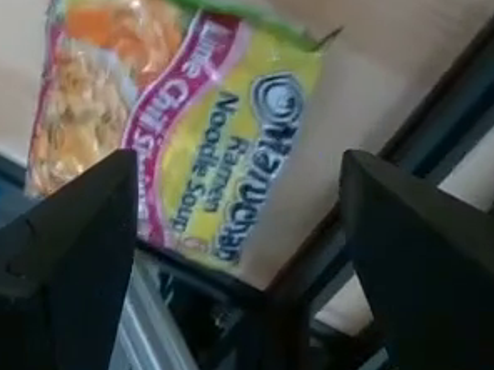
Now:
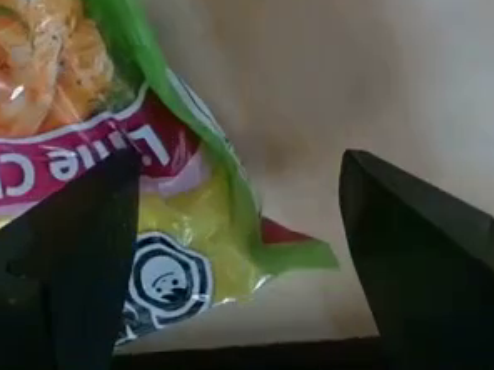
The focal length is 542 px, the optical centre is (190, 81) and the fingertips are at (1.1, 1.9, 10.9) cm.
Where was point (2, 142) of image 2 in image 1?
[160, 79]
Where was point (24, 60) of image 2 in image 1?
[142, 31]
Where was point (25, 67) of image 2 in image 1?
[145, 34]
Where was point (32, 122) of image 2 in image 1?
[164, 60]
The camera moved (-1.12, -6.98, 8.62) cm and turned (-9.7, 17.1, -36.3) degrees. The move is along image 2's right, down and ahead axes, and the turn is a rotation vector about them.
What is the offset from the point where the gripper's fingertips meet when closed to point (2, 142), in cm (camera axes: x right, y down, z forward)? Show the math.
Match in image 1: (160, 79)
Lens distortion: small
Without the rotation = (160, 79) rotated by (9.7, -17.1, 36.3) degrees = (37, -83)
Disparity in y = -83 - 142 = -225 px
Pixels from centre = -83 - 81 = -164 px
Depth = (focal length · move down - pixels from centre · move ahead) / disparity = (542 · (-6.98) - (-164) · 8.62) / (-225) = (-3783.16 - (-1413.68)) / (-225) = -2369.48 / (-225) = 10.5 cm
Right of the camera = (x - centre x) · depth / focal length = (2 - 190) · 10.5 / 542 = -3.6 cm
Down from the camera = (y - centre y) · depth / focal length = (142 - 81) · 10.5 / 542 = 1.2 cm
From the fingertips = (right, down, depth) - fingertips = (-3.6, 1.2, 10.5) - (1.1, 1.9, 10.9) = (-4.7, -0.7, -0.4) cm
Between the fingers? maybe
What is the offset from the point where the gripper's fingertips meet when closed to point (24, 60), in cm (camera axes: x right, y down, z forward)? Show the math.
Match in image 1: (142, 31)
Lens distortion: small
Without the rotation = (142, 31) rotated by (9.7, -17.1, 36.3) degrees = (50, -138)
Disparity in y = -138 - 60 = -198 px
Pixels from centre = -138 - 81 = -219 px
Depth = (focal length · move down - pixels from centre · move ahead) / disparity = (542 · (-6.98) - (-219) · 8.62) / (-198) = (-3783.16 - (-1887.78)) / (-198) = -1895.38 / (-198) = 9.6 cm
Right of the camera = (x - centre x) · depth / focal length = (24 - 190) · 9.6 / 542 = -2.9 cm
Down from the camera = (y - centre y) · depth / focal length = (60 - 81) · 9.6 / 542 = -0.4 cm
From the fingertips = (right, down, depth) - fingertips = (-2.9, -0.4, 9.6) - (1.1, 1.9, 10.9) = (-4.0, -2.3, -1.3) cm
Between the fingers? no
